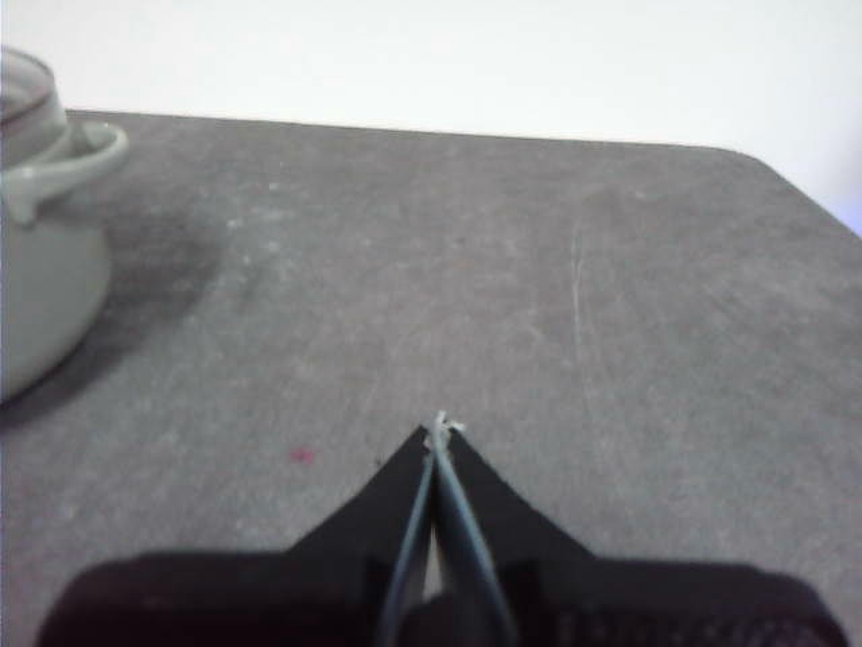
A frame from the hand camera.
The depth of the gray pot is 30 cm.
